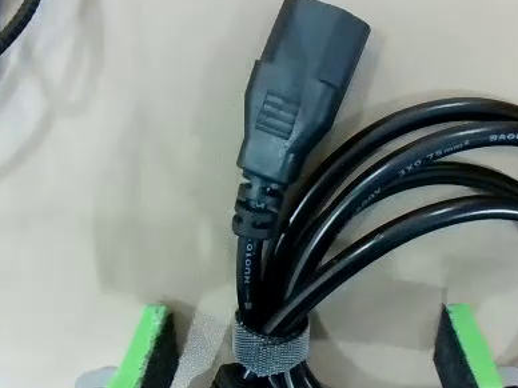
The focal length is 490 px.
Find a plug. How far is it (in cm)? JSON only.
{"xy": [305, 68], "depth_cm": 11.3}
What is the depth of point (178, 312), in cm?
14.7
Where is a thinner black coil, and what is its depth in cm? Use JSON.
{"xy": [286, 282], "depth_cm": 12.9}
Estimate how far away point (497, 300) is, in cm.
14.8
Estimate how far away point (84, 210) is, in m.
0.14
